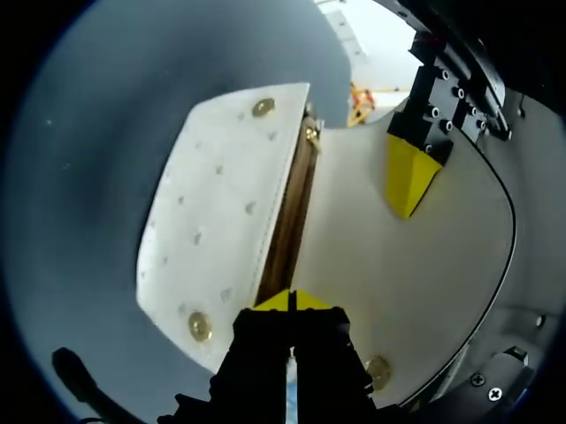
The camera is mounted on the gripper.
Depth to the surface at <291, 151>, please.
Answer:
Around 4.1 in.
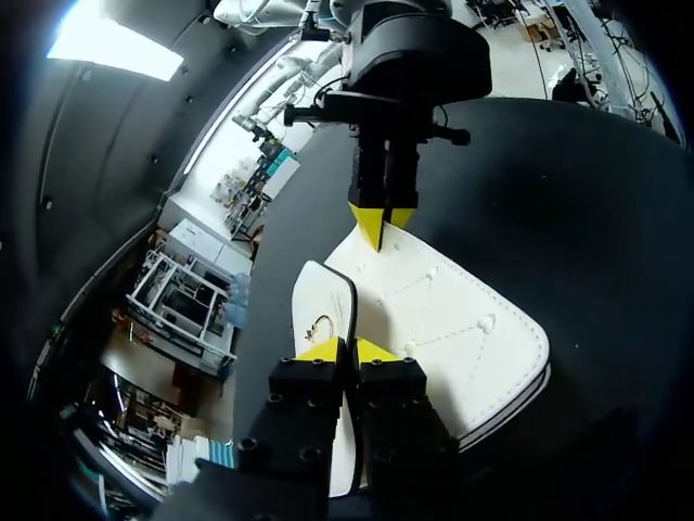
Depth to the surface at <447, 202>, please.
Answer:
Around 8.5 in.
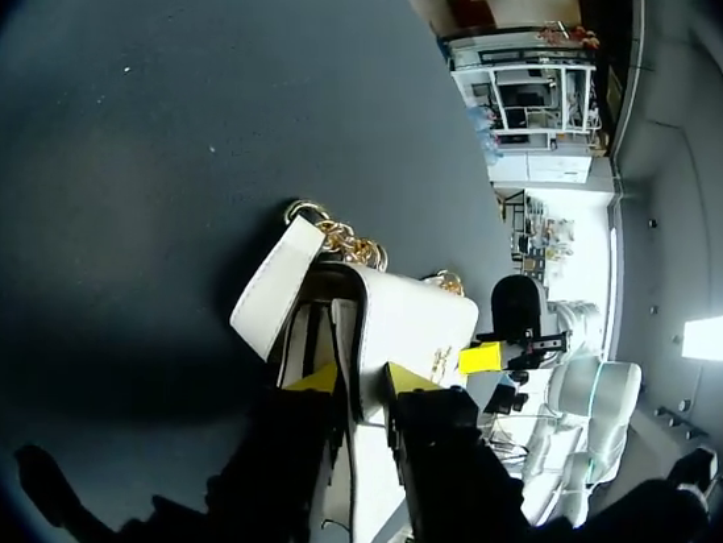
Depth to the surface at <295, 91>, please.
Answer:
Around 4.2 in.
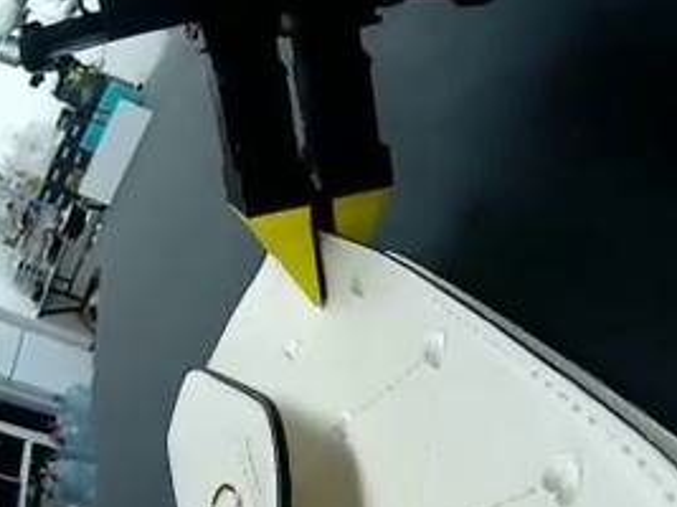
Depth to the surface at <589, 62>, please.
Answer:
Around 7.2 in.
